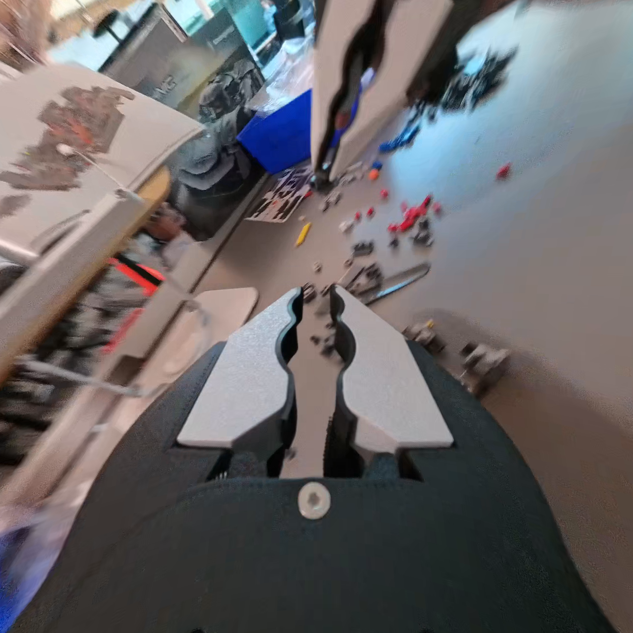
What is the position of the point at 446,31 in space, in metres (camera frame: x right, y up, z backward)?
(0.067, 0.148, -0.138)

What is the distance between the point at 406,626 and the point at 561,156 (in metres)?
0.331

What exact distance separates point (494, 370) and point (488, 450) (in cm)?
11.6

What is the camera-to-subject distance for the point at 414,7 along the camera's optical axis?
0.138 metres

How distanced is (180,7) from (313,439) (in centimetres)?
726.9

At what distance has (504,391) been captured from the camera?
159mm

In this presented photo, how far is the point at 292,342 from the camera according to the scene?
0.106 m

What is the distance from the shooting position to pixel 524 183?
0.234m

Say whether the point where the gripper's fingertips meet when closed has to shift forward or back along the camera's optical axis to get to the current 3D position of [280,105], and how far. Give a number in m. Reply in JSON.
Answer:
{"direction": "forward", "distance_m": 0.381}

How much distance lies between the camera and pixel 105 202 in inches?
9.73

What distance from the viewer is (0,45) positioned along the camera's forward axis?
162.92 inches

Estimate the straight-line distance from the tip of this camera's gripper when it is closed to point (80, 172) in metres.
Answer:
0.294

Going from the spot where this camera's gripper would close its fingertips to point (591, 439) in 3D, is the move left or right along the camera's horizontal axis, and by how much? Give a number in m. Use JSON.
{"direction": "right", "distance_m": 0.135}

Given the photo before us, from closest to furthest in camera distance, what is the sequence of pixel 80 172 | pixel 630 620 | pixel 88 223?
pixel 630 620, pixel 88 223, pixel 80 172

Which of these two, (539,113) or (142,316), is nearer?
(539,113)

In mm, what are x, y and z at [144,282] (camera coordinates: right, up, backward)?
(-1867, 367, -2883)

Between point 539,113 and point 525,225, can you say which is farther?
point 539,113

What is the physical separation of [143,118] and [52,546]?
457mm

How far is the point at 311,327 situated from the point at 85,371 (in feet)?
11.395

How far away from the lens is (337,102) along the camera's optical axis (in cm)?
16.8

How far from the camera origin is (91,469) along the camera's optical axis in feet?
1.101

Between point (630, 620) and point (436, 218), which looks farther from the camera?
point (436, 218)

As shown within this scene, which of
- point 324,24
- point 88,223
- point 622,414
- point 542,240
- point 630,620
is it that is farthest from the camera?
point 88,223

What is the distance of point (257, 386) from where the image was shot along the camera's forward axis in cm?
7.7

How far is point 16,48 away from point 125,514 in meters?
7.689

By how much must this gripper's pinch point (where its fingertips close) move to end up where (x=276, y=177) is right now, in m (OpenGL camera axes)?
(-0.092, 0.302, -0.453)

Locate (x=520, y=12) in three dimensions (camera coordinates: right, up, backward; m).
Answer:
(0.317, 0.473, -0.413)
